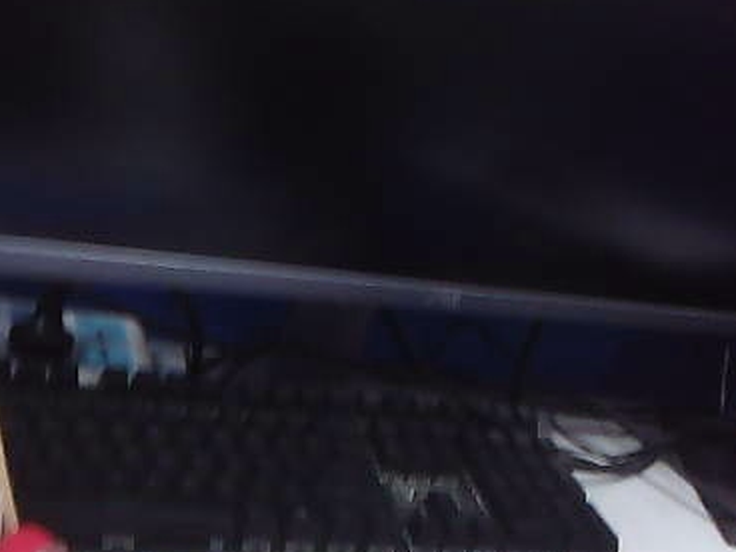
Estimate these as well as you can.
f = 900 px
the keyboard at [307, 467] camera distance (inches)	20.6
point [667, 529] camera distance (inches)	26.4
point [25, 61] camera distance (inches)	15.3
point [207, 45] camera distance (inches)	16.6
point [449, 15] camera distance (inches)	18.6
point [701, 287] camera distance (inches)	26.3
